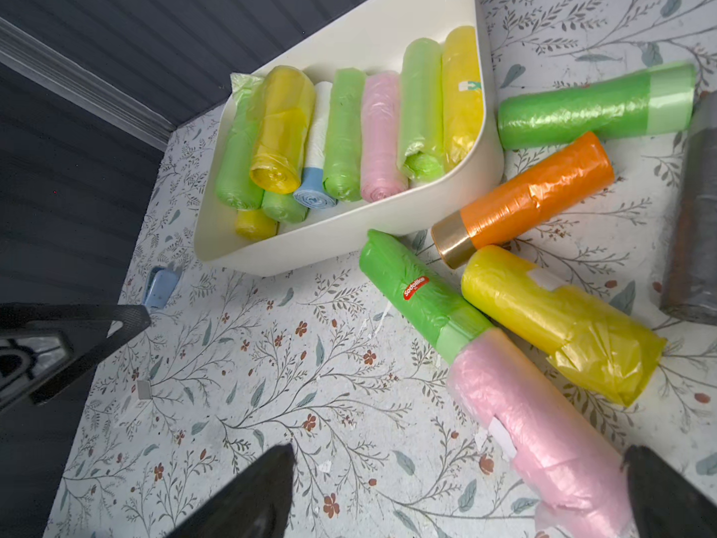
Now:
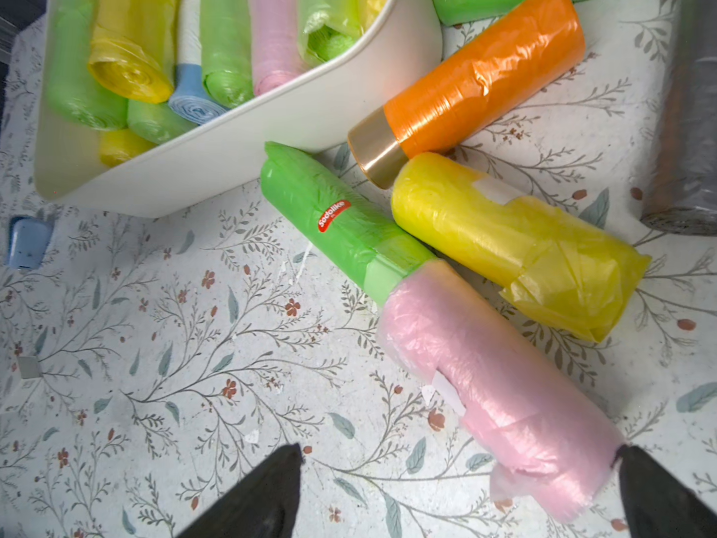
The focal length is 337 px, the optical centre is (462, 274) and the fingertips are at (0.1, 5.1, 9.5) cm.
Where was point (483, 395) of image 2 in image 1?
[532, 439]
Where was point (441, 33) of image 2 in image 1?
[503, 155]
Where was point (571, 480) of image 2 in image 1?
[602, 515]
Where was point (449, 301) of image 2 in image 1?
[505, 362]
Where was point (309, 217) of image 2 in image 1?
[396, 288]
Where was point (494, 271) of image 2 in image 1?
[542, 341]
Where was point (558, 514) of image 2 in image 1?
out of view
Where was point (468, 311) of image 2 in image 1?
[520, 371]
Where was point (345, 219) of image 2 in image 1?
[425, 291]
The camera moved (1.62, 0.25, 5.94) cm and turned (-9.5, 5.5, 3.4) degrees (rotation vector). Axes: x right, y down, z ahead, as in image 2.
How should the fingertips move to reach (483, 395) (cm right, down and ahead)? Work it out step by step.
Same point in image 1: (532, 439)
Lens distortion: small, but non-square pixels can throw off triangulation
Estimated depth ≈ 16.3 cm
Right of the camera ≈ 1.0 cm
Down from the camera ≈ 5.5 cm
Offset = (right, down, depth) - fingertips = (1.0, 5.5, 16.3) - (0.1, 5.1, 9.5) = (0.9, 0.4, 6.8) cm
Would closing now pinch that exact spot? no
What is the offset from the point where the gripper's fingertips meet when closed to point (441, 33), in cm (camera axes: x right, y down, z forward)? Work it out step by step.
Same point in image 1: (503, 155)
Lens distortion: small, but non-square pixels can throw off triangulation
Estimated depth ≈ 23.2 cm
Right of the camera ≈ -1.4 cm
Down from the camera ≈ -15.5 cm
Offset = (right, down, depth) - fingertips = (-1.4, -15.5, 23.2) - (0.1, 5.1, 9.5) = (-1.5, -20.6, 13.7) cm
Would closing now pinch that exact spot? no
